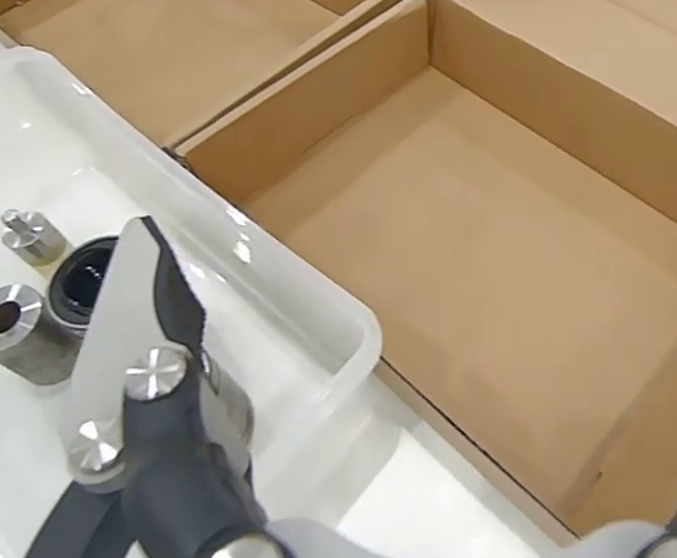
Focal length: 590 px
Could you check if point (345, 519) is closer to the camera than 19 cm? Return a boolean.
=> False
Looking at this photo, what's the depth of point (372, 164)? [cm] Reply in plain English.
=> In this image, the depth of point (372, 164) is roughly 42.0 cm.
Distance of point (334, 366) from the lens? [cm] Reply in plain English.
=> The distance between the lens and point (334, 366) is 35.7 cm.
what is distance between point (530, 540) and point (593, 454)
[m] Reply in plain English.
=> A straight line from point (530, 540) to point (593, 454) would be 0.052 m long.
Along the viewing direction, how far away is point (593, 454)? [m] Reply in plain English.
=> Point (593, 454) appears at a camera distance of 0.302 m.
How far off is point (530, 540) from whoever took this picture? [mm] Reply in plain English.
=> From the lens, point (530, 540) is about 298 mm away.
